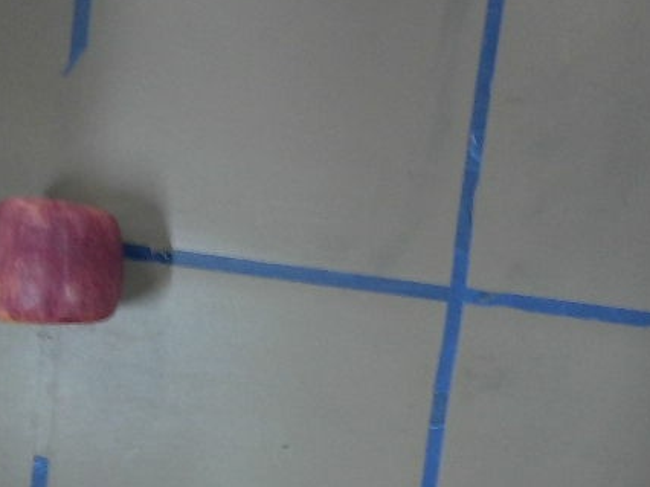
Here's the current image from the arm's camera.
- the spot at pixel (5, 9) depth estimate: 437 millimeters
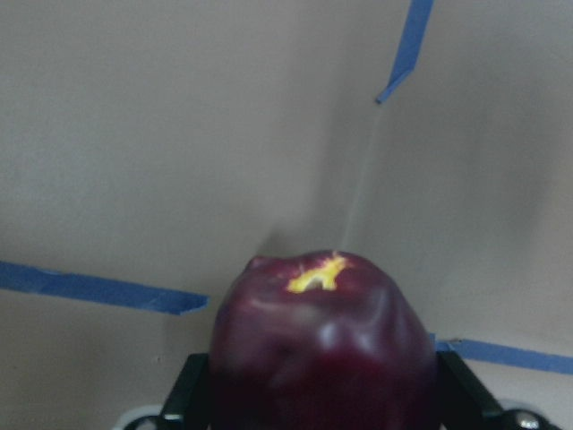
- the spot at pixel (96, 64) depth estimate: 149 millimeters
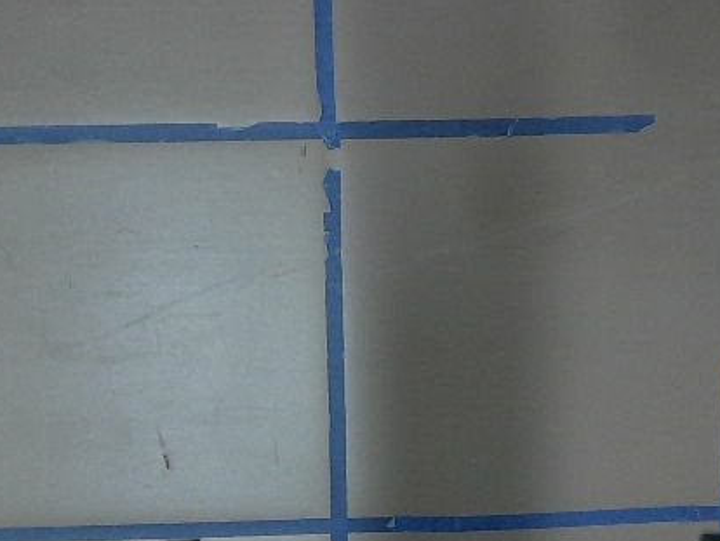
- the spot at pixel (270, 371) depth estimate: 478 millimeters
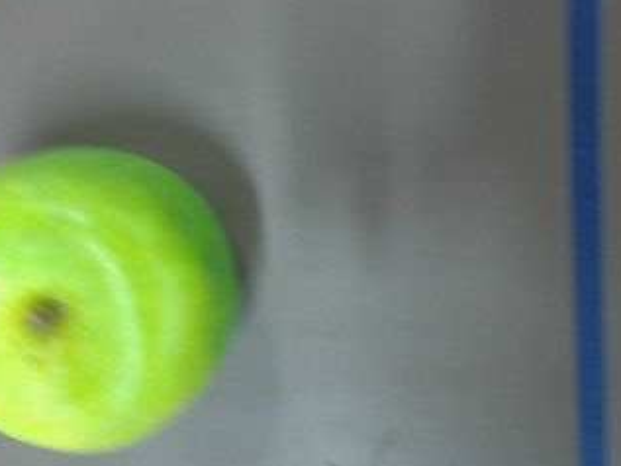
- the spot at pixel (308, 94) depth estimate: 283 millimeters
